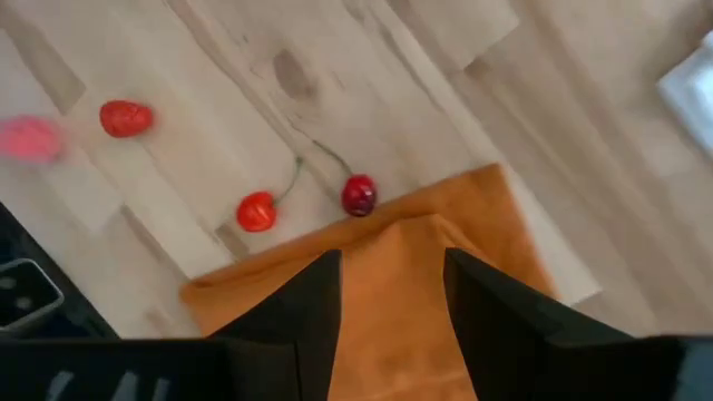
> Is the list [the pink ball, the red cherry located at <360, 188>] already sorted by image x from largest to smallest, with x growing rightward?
no
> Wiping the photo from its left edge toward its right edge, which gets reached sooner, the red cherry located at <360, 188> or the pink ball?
the pink ball
